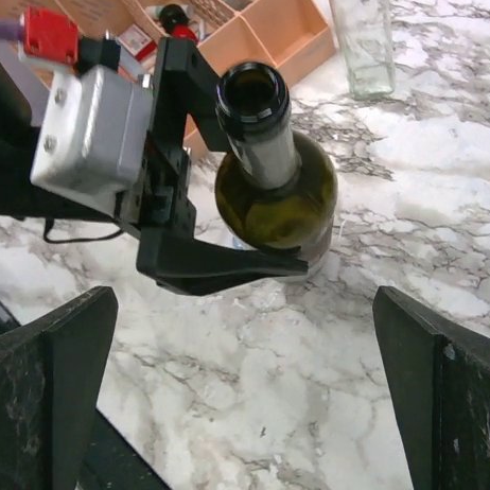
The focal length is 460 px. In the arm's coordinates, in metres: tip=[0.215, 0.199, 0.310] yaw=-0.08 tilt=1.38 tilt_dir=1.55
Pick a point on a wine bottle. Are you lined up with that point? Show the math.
Wine bottle: pixel (277, 188)
Going straight down, the gripper lands at: (363, 417)
Gap right in the image ≈ -0.004 m
Gap up in the image ≈ 0.079 m
Image right, in the arm's axes = (cos(yaw), sin(yaw)) = (cos(-0.08), sin(-0.08)) = (0.997, -0.080)
Image up, in the arm's axes = (-sin(yaw), cos(yaw)) = (0.080, 0.997)
Move = gap right × image right + gap up × image up = -0.004 × (0.997, -0.080) + 0.079 × (0.080, 0.997) = (0.002, 0.079) m
Target = tip + move = (0.215, 0.199) + (0.002, 0.079) = (0.217, 0.278) m
Distance to move = √(0.002² + 0.079²) = 0.079 m
Lined up (within 0.02 m)? 0.079 ≥ 0.02, so no
